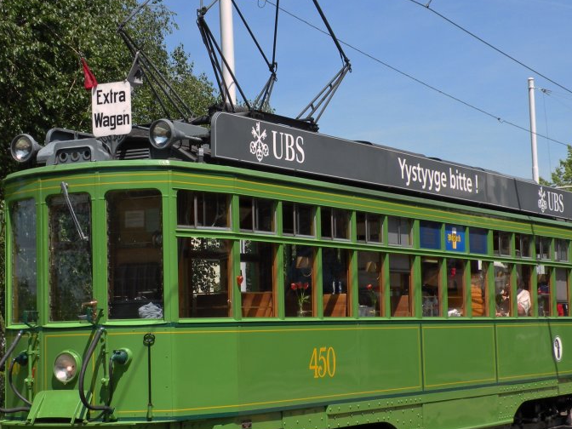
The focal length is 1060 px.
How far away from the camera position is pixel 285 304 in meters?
9.49

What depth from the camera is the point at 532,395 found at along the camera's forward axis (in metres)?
13.5

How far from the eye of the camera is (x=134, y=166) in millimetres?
8709

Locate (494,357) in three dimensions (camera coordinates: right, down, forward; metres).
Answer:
(2.49, 1.71, 12.71)

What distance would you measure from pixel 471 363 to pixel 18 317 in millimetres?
5420

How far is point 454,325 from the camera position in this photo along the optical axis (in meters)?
11.9

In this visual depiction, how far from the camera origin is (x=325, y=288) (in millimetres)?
9968

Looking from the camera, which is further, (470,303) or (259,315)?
(470,303)

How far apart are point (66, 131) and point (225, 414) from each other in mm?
3061

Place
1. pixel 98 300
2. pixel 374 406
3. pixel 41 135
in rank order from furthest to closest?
pixel 41 135
pixel 374 406
pixel 98 300

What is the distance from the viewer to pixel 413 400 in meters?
11.1

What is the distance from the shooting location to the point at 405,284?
11154mm

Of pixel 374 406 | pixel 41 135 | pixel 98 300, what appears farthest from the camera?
pixel 41 135

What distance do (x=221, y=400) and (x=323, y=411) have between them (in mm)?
1414

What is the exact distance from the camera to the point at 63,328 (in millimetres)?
8737

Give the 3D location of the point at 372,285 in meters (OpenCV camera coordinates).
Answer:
(0.86, 0.71, 10.63)

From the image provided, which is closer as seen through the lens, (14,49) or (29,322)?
(29,322)

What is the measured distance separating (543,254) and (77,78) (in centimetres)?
771

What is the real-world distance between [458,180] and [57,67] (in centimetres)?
739

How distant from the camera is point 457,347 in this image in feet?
39.2

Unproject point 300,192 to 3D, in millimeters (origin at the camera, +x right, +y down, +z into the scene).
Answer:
(137, -200, 9781)

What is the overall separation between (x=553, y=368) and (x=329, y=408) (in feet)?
17.3
